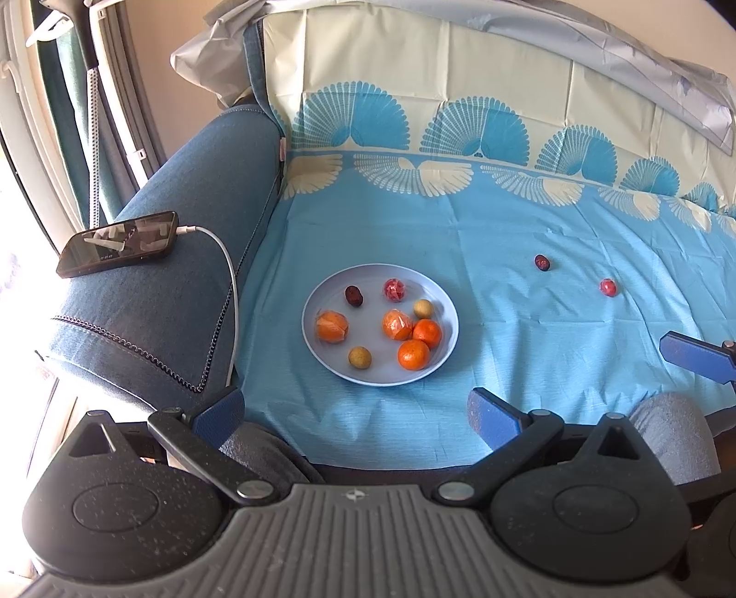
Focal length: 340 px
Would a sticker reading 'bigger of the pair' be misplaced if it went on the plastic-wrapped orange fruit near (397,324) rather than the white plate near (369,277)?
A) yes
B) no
A) yes
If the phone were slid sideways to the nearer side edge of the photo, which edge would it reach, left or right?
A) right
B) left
B) left
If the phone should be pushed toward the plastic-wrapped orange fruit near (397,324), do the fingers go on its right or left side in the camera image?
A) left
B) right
A) left
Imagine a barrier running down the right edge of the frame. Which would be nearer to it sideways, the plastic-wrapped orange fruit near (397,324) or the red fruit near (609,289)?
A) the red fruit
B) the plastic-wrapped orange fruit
A) the red fruit
